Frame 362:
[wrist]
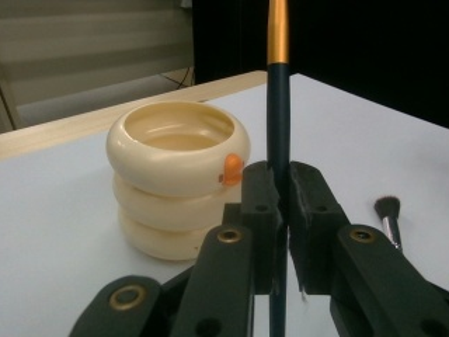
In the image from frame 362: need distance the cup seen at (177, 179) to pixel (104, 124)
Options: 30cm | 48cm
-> 30cm
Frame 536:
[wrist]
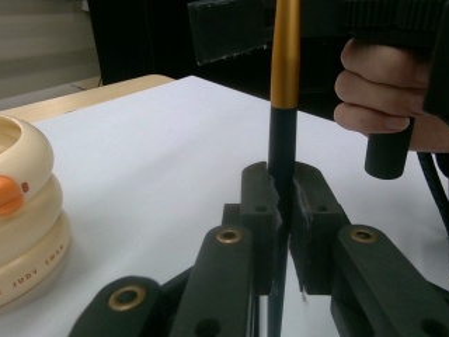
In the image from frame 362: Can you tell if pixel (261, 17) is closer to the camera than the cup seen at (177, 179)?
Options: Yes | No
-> No
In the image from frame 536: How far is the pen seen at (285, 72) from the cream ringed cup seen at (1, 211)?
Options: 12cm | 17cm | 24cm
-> 17cm
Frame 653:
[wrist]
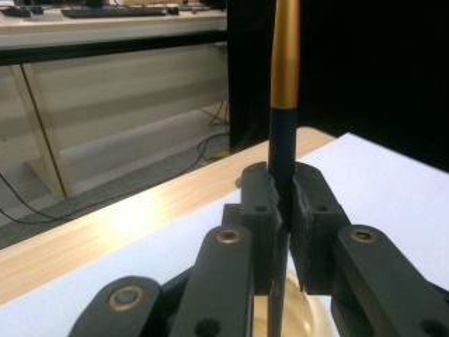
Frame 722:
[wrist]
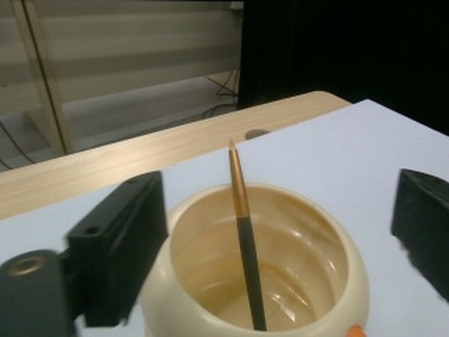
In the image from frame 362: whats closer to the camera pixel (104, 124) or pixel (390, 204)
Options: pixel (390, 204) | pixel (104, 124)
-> pixel (390, 204)
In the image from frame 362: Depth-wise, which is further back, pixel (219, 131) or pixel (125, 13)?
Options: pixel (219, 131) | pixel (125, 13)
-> pixel (125, 13)
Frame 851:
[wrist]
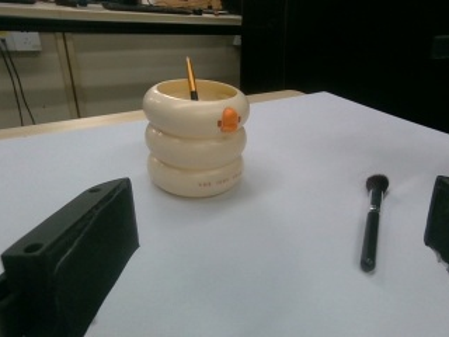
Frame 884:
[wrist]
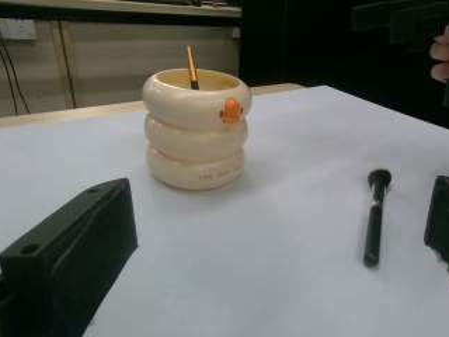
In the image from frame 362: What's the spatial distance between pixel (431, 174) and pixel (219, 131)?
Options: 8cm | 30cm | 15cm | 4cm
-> 30cm
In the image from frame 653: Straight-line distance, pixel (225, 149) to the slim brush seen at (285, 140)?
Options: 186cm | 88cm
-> 186cm
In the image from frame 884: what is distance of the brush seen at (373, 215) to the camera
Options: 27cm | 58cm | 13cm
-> 27cm
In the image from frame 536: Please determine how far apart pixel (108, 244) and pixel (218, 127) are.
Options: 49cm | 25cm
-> 25cm
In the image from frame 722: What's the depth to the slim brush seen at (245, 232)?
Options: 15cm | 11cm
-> 15cm
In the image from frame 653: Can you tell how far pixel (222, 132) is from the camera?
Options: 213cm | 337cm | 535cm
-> 213cm
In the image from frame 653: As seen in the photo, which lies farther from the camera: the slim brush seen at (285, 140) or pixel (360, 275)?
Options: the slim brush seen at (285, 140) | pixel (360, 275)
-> the slim brush seen at (285, 140)
